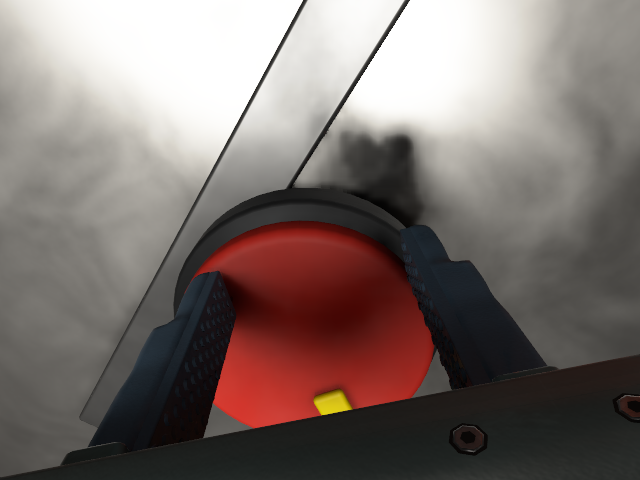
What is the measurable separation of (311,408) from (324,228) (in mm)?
79

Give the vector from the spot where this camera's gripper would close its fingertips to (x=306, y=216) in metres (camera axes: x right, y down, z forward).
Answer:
(-0.003, -0.020, 0.002)

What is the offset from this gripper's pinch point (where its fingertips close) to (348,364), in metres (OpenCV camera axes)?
(0.013, 0.036, 0.014)

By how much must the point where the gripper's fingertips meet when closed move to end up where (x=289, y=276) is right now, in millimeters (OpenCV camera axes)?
(-9, 1, -1)

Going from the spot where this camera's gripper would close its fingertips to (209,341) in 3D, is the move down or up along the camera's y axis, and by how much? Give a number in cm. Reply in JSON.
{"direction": "down", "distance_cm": 1.8}

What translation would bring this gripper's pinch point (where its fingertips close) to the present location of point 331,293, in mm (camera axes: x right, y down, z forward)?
(6, 7, 1)

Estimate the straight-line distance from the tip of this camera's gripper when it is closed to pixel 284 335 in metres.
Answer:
0.028

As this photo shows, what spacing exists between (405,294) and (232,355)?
71mm

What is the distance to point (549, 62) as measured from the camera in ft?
0.491

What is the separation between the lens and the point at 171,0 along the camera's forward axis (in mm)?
146

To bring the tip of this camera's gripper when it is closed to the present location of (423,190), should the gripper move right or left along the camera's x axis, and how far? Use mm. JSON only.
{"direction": "right", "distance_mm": 43}

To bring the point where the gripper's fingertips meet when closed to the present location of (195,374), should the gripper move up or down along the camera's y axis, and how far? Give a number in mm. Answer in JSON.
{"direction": "down", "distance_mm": 23}

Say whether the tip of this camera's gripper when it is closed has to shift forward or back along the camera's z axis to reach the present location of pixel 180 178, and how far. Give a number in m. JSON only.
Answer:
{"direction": "forward", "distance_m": 0.021}

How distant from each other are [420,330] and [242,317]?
0.216 ft

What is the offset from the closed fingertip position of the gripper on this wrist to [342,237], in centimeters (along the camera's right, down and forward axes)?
(1.0, -1.3, -0.6)

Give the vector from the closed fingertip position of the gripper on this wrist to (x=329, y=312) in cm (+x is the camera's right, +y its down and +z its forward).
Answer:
(0.5, 1.4, 0.4)

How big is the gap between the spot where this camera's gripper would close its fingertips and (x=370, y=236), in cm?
2.5

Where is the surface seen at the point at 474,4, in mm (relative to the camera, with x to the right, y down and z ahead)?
(51, -78, 143)

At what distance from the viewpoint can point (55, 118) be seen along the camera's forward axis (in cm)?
16.5

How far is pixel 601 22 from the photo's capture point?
144 millimetres
